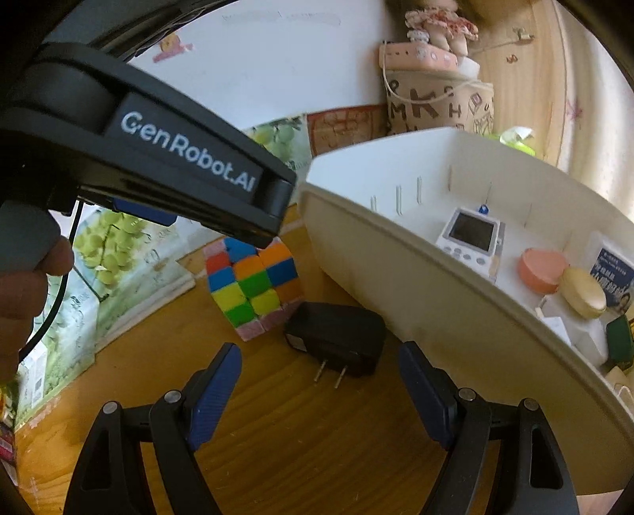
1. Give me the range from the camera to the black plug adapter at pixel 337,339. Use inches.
5.4 in
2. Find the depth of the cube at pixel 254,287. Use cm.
14.4 cm
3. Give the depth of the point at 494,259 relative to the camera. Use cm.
15.6 cm
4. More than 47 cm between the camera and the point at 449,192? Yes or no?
no
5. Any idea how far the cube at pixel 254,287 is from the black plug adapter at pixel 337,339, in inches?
2.3 in
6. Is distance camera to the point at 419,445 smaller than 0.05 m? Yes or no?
no
